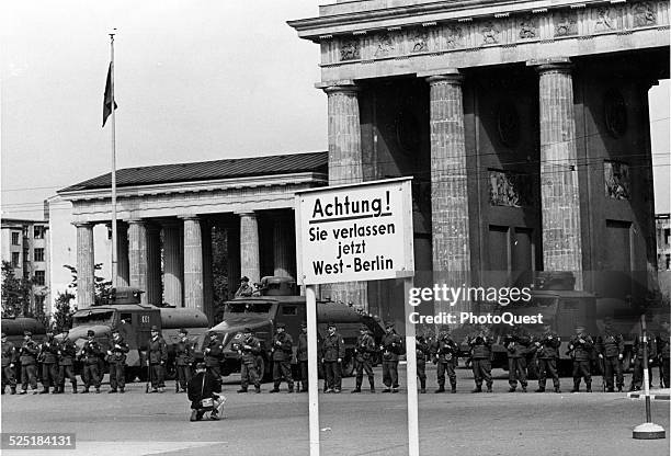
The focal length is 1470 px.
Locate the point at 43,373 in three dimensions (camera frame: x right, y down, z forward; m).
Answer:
(-7.69, 3.82, 38.59)

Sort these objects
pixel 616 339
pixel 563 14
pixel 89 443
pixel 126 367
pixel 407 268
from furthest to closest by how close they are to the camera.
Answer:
pixel 563 14
pixel 126 367
pixel 616 339
pixel 89 443
pixel 407 268

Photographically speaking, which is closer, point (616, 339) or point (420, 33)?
point (616, 339)

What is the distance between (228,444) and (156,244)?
56.7 metres

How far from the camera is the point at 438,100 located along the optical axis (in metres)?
58.8

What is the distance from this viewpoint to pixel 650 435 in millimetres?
18875

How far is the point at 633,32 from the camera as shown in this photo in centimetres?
5484

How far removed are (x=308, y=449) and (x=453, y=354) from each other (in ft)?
50.8

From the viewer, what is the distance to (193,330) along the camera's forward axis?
47.6 m

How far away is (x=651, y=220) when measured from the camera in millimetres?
63562

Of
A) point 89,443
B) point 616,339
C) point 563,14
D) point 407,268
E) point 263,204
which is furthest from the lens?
point 263,204

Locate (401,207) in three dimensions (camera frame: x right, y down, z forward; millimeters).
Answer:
(486, -149, 10750)

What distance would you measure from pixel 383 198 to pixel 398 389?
23.9 meters

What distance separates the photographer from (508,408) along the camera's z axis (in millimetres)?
26312

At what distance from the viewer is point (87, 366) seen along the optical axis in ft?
125

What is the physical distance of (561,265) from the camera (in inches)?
2197

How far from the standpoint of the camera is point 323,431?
21938 millimetres

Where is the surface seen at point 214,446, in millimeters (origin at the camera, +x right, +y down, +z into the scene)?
(-1596, 2882, 19328)

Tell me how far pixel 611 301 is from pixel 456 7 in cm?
2426

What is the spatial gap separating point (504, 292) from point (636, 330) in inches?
160

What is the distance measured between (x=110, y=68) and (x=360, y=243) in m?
45.7

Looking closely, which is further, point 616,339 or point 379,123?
point 379,123

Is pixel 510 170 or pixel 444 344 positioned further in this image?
pixel 510 170
